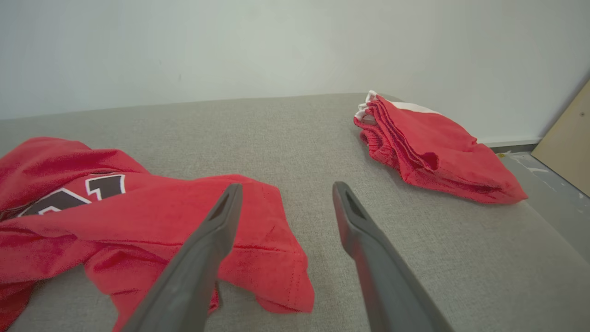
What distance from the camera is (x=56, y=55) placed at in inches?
17.97

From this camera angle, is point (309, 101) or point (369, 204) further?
point (309, 101)

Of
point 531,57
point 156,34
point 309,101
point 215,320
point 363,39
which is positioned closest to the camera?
point 215,320

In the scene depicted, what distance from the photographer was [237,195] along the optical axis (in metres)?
0.103

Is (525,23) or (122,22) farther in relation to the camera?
(525,23)

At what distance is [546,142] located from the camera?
0.852 m

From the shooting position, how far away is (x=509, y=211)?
24.5 centimetres

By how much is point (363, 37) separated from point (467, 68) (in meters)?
0.342

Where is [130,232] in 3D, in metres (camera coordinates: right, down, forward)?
(-0.108, 0.032, 0.144)

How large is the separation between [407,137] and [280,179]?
0.489 feet

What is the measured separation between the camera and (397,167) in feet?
0.855

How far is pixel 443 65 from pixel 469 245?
0.608 meters

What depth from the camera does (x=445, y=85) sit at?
2.152 ft

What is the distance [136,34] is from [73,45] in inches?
5.45

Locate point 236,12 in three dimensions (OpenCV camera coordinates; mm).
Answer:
(-127, -361, 469)

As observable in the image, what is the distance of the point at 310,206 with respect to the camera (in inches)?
9.03

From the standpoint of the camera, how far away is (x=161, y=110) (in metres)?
0.370

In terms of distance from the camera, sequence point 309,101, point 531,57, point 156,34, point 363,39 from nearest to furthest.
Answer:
1. point 309,101
2. point 156,34
3. point 363,39
4. point 531,57

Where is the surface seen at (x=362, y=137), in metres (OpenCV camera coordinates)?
(0.090, -0.063, 0.308)

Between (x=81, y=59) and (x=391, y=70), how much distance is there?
74.3 centimetres

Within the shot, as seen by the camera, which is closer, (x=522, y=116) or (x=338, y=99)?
(x=338, y=99)

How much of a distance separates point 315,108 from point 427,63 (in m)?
0.431

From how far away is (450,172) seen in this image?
0.221 metres
